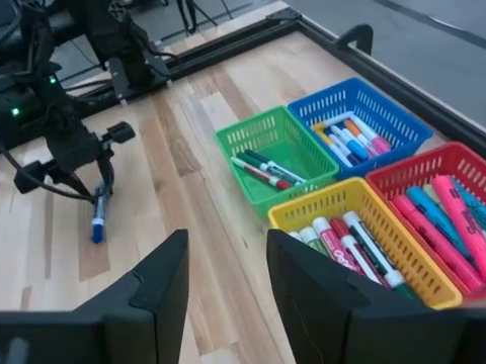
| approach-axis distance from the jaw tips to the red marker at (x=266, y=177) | 34 centimetres |
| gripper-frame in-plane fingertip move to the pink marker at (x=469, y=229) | 26 centimetres right, 10 centimetres down |
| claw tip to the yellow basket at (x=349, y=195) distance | 31 centimetres |
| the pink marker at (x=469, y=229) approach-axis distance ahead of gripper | 19 centimetres |
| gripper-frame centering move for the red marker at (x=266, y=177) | 9 centimetres right, 10 centimetres down |
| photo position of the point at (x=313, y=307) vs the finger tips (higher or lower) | lower |
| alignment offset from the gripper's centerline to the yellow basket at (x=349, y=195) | 16 centimetres right, 9 centimetres down |
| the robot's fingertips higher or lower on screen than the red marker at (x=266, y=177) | lower |
